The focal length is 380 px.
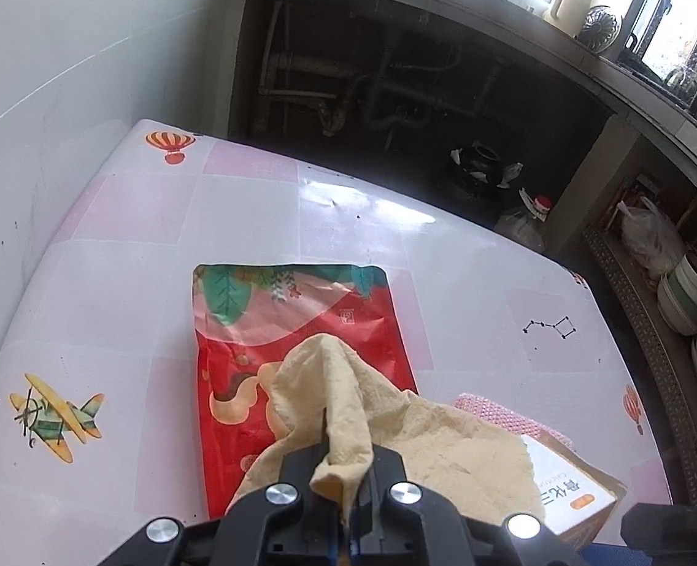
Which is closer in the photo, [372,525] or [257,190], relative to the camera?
[372,525]

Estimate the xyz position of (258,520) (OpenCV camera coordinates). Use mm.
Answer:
(-18, 48, 64)

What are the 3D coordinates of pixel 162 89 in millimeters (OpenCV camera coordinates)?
(-279, -309, 480)

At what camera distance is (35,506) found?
12.2 cm

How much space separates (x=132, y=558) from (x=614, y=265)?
1016 millimetres

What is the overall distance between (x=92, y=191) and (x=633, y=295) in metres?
1.00

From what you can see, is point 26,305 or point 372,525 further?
point 26,305

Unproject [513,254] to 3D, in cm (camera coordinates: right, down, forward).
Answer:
(18.4, -3.6, 39.7)

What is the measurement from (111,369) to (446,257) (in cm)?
29.3

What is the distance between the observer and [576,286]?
397mm

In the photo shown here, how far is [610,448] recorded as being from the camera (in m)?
0.25

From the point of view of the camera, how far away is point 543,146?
3.897 ft

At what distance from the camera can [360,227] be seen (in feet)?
1.13

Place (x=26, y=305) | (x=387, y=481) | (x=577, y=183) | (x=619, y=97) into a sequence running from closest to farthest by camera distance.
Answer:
1. (x=387, y=481)
2. (x=26, y=305)
3. (x=619, y=97)
4. (x=577, y=183)

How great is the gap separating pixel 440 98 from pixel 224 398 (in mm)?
1242

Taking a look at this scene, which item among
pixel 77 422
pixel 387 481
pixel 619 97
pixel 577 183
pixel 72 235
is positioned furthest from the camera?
pixel 577 183

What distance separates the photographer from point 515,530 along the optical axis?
5.9 centimetres

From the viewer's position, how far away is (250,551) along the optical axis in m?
0.06

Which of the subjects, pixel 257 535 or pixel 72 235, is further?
pixel 72 235

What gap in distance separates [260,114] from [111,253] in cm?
122.9

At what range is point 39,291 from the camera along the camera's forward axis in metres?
0.21

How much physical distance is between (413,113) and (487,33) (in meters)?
0.47

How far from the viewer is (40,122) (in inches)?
8.23
